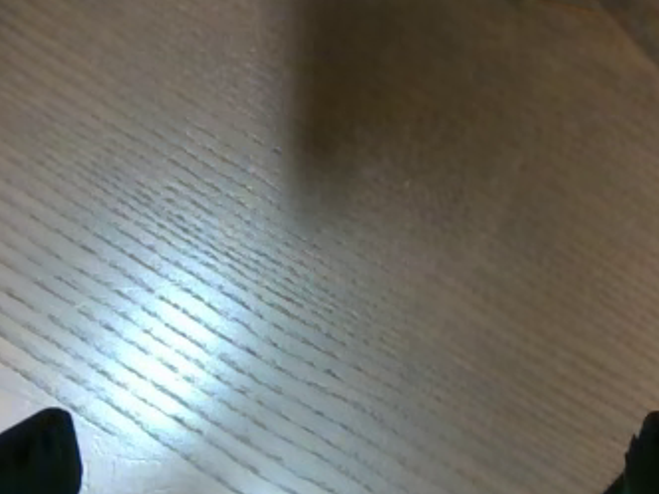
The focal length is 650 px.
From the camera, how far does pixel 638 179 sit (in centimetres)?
19.1

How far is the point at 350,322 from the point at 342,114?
64 mm

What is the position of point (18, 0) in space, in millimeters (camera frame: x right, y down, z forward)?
(-89, -70, 183)

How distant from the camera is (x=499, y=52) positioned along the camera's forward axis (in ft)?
0.602

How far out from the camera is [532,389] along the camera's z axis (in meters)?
0.205

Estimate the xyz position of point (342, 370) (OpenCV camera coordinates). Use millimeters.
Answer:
(4, 38, 204)

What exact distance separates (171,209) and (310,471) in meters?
0.095

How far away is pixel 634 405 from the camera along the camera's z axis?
0.206 meters

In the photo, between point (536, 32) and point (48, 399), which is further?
point (48, 399)

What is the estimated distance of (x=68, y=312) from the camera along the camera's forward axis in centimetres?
20.2

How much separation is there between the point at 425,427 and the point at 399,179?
3.16 inches

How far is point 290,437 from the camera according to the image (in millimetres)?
209

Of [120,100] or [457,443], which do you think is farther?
[457,443]

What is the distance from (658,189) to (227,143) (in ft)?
0.428

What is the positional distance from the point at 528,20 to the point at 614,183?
5.5cm

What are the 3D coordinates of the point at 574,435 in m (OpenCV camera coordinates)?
(0.079, 0.061, 0.208)

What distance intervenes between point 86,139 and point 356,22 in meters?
0.086

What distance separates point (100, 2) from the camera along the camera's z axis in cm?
18.3

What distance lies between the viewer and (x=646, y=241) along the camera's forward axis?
0.195 metres

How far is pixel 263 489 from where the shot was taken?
213 mm
